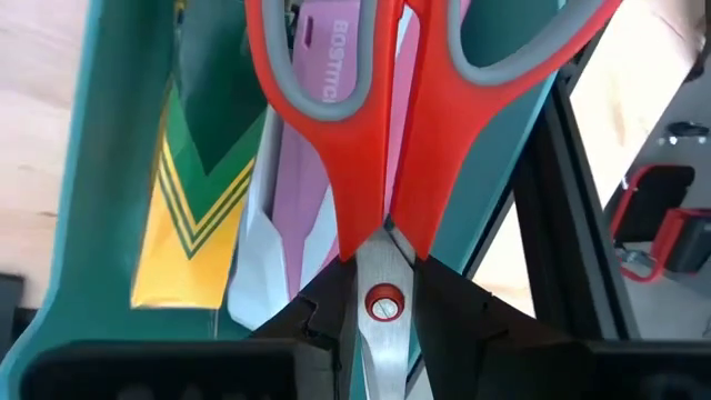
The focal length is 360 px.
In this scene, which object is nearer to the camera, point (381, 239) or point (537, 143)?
point (381, 239)

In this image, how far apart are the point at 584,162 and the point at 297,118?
0.10 metres

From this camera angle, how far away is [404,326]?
3.87 inches

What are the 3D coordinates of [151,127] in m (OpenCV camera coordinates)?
(-0.091, -0.034, 0.162)

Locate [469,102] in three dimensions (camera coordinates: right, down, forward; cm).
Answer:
(2.5, -2.1, 7.6)

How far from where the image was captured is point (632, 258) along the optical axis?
1579 millimetres

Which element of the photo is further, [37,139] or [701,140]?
[701,140]

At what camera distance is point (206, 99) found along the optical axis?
3.91 inches

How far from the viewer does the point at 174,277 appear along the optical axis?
114mm

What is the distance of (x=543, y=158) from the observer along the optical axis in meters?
0.12

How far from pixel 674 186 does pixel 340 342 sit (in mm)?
1911

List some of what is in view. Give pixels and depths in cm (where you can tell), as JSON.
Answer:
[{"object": "yellow-and-green crayon box", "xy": [194, 222], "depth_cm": 10.9}, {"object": "pink packet", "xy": [317, 67]}, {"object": "handles", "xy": [467, 45]}]

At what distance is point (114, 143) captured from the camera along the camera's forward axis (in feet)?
0.48

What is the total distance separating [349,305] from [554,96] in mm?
115

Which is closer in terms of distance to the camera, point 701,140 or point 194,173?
point 194,173

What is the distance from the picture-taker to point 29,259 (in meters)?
0.17

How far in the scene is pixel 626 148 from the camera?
0.26 metres

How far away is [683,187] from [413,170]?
6.350ft
